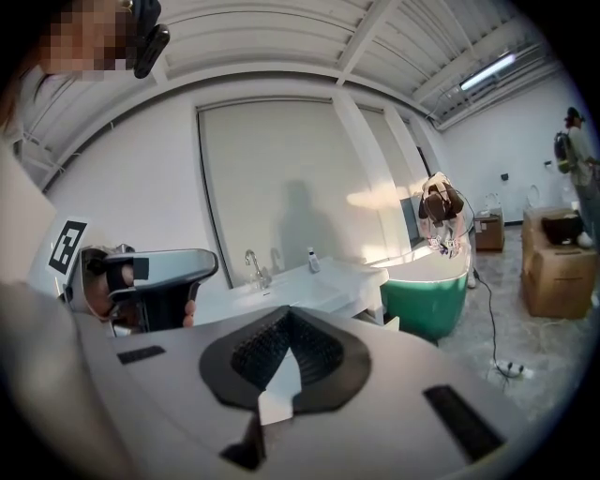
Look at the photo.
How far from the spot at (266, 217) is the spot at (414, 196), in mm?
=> 1938 mm
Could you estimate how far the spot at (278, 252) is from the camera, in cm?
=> 102 cm
